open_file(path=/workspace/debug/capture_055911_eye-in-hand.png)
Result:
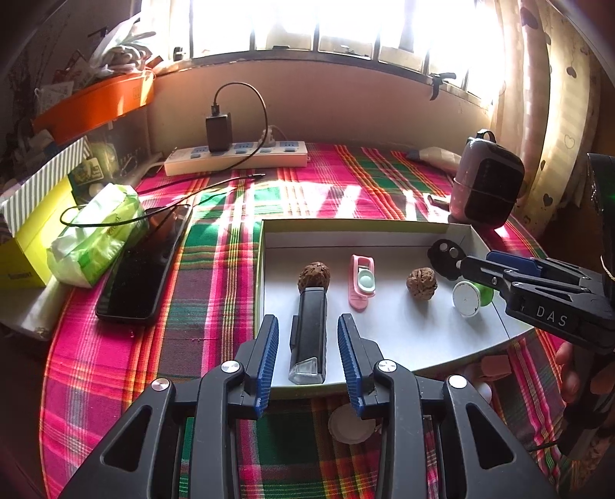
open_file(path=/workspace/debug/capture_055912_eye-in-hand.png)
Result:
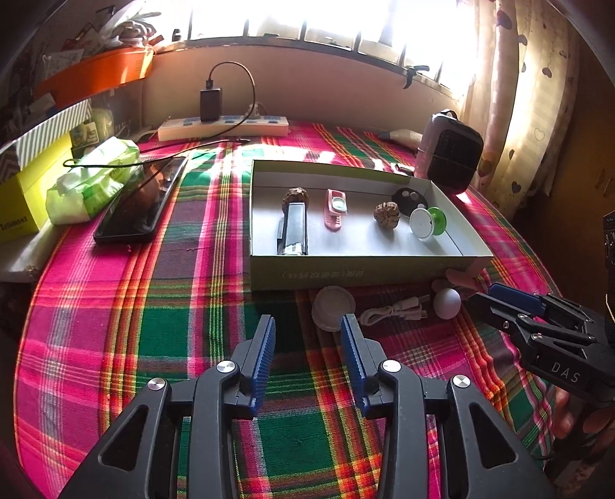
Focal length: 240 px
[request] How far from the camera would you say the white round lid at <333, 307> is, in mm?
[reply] 149 mm
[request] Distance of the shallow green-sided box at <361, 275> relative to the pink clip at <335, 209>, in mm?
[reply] 73 mm
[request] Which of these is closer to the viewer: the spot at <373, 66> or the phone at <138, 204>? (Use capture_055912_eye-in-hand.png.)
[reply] the phone at <138, 204>
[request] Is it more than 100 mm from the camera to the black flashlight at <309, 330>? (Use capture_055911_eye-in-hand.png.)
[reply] yes
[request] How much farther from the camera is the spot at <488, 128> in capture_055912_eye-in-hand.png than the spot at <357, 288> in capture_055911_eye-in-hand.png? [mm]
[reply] 203 mm
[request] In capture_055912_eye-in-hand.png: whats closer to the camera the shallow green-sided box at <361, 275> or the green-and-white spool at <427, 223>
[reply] the shallow green-sided box
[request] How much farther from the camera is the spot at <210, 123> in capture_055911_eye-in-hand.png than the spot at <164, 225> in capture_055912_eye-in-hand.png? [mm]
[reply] 122 mm
